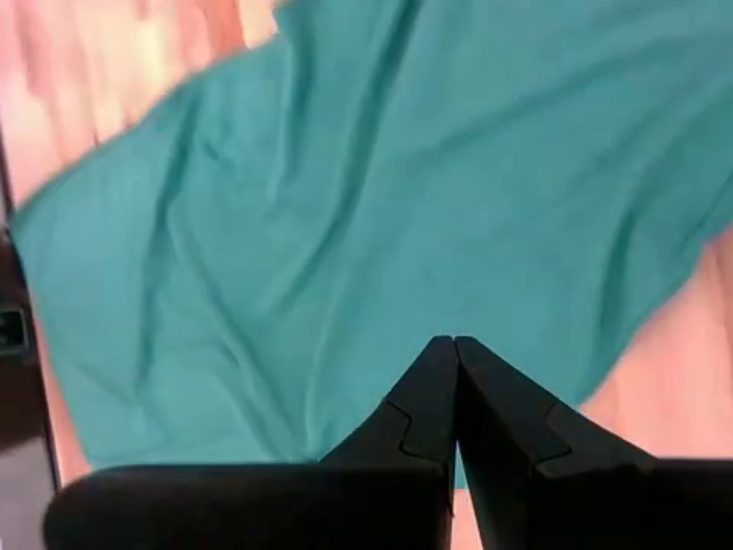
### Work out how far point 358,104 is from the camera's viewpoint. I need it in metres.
0.345 metres

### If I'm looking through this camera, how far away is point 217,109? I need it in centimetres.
40.8 centimetres

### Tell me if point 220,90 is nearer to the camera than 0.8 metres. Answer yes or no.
yes

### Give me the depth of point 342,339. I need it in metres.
0.361 metres

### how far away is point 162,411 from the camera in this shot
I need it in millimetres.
461 millimetres

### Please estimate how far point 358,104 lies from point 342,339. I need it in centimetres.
16.5 centimetres

